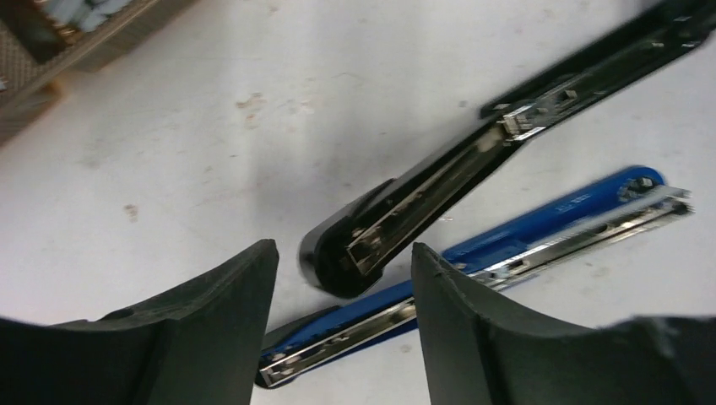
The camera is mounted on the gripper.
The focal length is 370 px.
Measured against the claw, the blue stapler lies right.
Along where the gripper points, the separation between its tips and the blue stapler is 2.4 inches.
